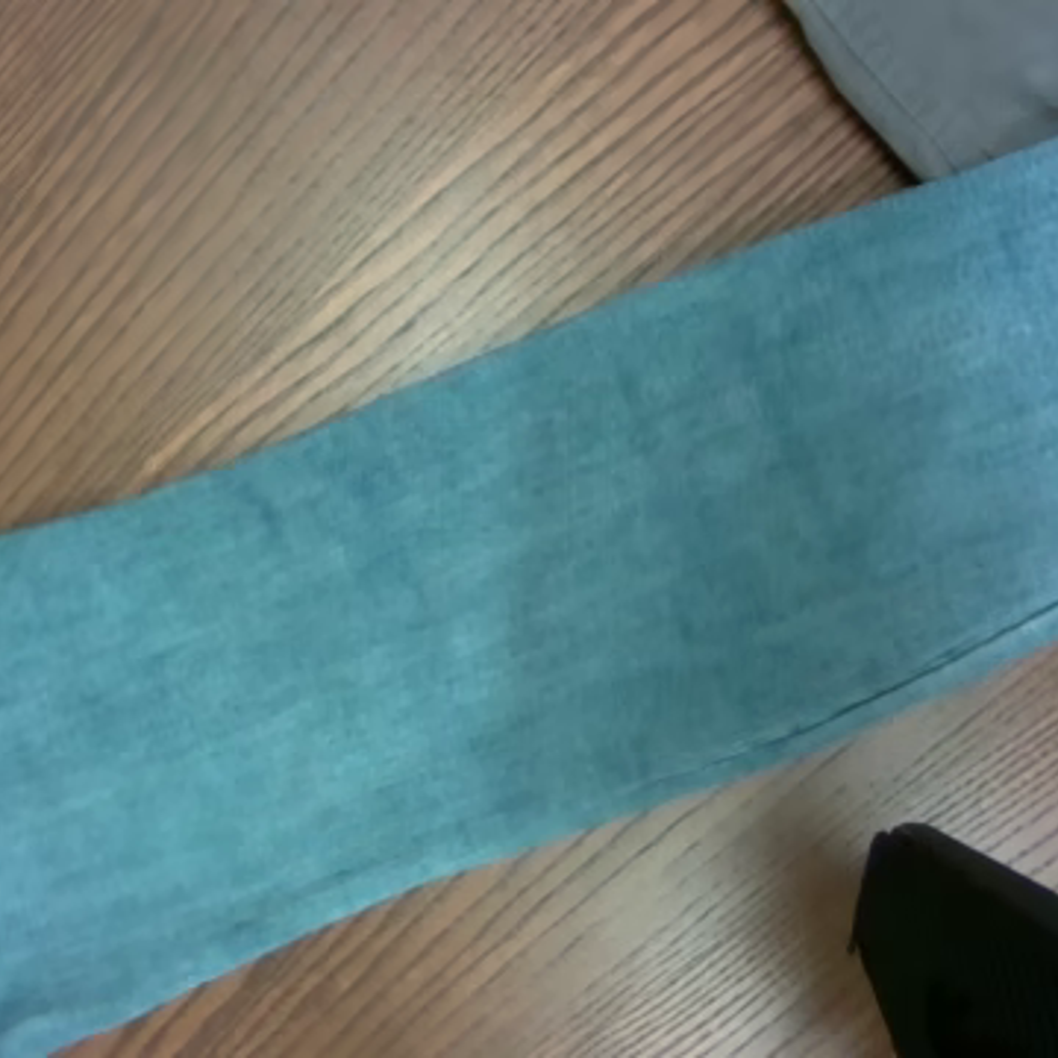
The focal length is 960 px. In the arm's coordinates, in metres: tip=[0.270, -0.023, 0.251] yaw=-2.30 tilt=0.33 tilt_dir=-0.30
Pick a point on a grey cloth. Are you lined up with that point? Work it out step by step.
Grey cloth: at (953, 72)
Going straight down, the gripper lands at: (518, 531)
Offset right in the picture ~ 0.132 m
Offset up in the picture ~ 0.150 m
Picture right, in the arm's axes = (cos(yaw), sin(yaw)) = (cos(-2.30), sin(-2.30)) = (-0.666, -0.746)
Picture up, in the arm's axes = (-sin(yaw), cos(yaw)) = (0.746, -0.666)
Move = offset right * picture right + offset up * picture up = 0.132 * (-0.666, -0.746) + 0.150 * (0.746, -0.666) = (0.024, -0.198) m
Target = tip + move = (0.270, -0.023) + (0.024, -0.198) = (0.294, -0.221) m
Distance to move = sqrt(0.024**2 + (-0.198)**2) = 0.199 m
Lined up (within 0.02 m)? 0.199 >= 0.02, so no
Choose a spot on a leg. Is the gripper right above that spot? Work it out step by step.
Leg: at (509, 589)
Going straight down, the gripper lands at: (518, 531)
Offset right in the picture ~ -0.003 m
Offset up in the picture ~ -0.021 m
Picture right, in the arm's axes = (cos(yaw), sin(yaw)) = (cos(-2.30), sin(-2.30)) = (-0.666, -0.746)
Picture up, in the arm's axes = (-sin(yaw), cos(yaw)) = (0.746, -0.666)
Move = offset right * picture right + offset up * picture up = -0.003 * (-0.666, -0.746) + (-0.021) * (0.746, -0.666) = (-0.014, 0.016) m
Target = tip + move = (0.270, -0.023) + (-0.014, 0.016) = (0.256, -0.007) m
Distance to move = sqrt((-0.014)**2 + 0.016**2) = 0.021 m
Lined up (within 0.02 m)? 0.021 >= 0.02, so no
